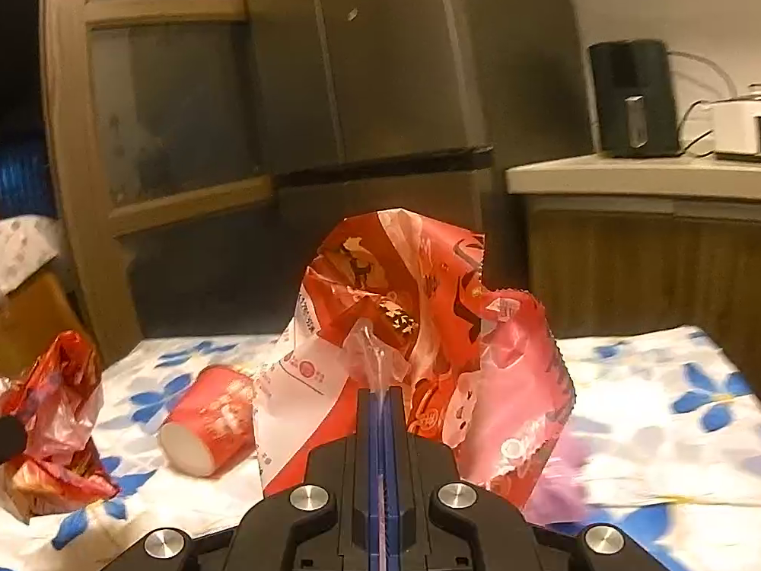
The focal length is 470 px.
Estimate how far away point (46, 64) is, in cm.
87.4
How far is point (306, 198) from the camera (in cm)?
124.8
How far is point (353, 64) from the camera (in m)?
0.969
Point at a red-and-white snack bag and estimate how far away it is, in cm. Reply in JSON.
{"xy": [395, 302], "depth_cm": 16.1}
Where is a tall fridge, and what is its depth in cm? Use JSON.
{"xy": [412, 20], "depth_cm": 82.4}
